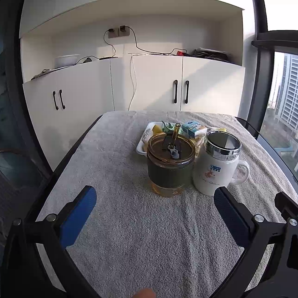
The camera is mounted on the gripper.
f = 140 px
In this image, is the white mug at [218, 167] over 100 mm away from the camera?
Yes.

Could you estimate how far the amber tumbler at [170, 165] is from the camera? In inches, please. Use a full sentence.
Seen from the camera, the amber tumbler at [170, 165] lies at a depth of 8.9 in.

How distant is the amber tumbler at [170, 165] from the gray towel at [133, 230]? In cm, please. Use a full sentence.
The distance separating the gray towel at [133, 230] and the amber tumbler at [170, 165] is roughly 13.6 cm.

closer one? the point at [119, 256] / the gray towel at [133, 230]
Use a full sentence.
The nearer to the camera, of the point at [119, 256] and the gray towel at [133, 230], is the point at [119, 256].

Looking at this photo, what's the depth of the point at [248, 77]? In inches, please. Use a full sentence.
The distance from the camera to the point at [248, 77] is 24.0 in.

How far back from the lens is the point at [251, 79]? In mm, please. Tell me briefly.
The point at [251, 79] is at a depth of 610 mm.

